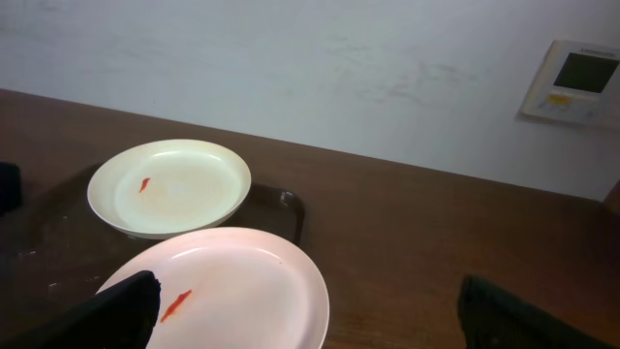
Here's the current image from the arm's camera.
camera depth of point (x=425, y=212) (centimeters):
47.8
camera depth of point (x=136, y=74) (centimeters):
61.0
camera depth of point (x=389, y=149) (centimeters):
61.8
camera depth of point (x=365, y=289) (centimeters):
32.8
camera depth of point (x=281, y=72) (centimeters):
57.5
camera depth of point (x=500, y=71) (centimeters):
52.9
